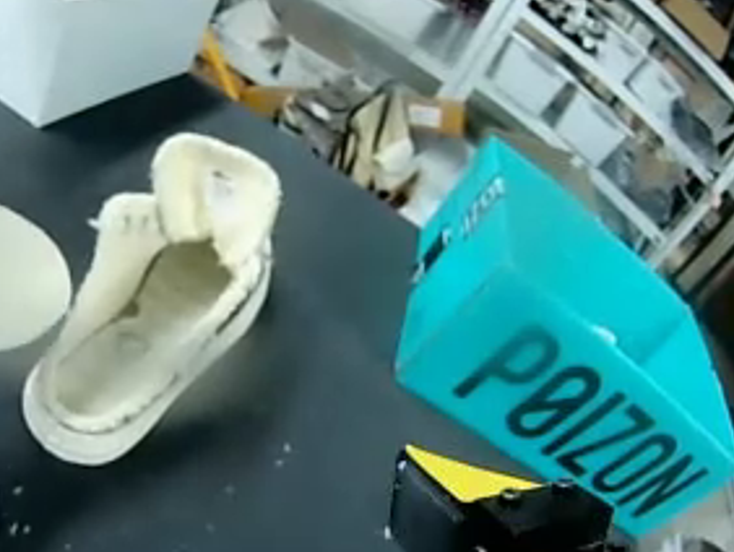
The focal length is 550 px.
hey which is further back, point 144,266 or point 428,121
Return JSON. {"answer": "point 428,121"}
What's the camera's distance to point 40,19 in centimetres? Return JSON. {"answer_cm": 39.3}
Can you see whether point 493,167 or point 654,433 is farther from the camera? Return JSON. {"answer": "point 493,167"}
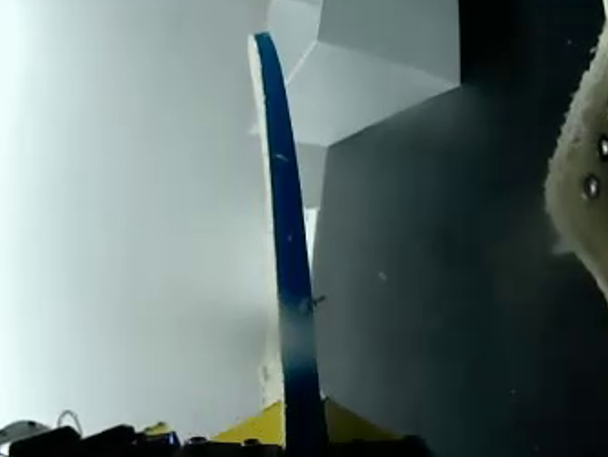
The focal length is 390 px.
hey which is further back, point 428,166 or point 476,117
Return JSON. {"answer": "point 428,166"}
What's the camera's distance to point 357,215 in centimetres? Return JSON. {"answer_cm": 52.6}
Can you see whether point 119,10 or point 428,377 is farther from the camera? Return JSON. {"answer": "point 119,10"}
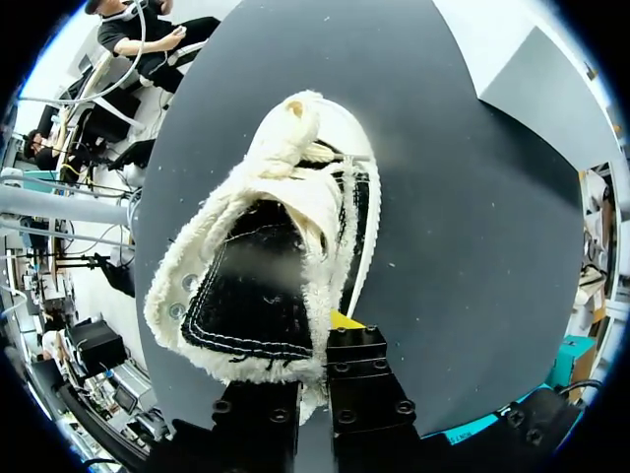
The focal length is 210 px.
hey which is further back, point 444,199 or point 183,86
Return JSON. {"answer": "point 183,86"}
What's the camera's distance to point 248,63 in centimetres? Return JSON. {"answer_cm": 18.1}
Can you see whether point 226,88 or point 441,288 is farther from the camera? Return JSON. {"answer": "point 226,88"}
